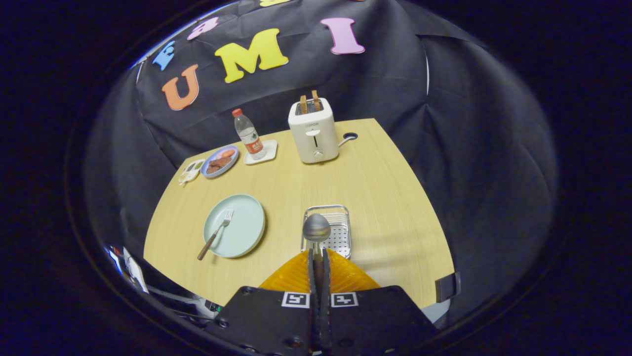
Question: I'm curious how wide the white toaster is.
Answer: 11.4 cm

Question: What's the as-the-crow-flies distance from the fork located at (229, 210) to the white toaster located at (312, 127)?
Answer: 35.3 cm

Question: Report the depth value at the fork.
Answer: 40.0 cm

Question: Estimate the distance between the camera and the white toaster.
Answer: 38.6 cm

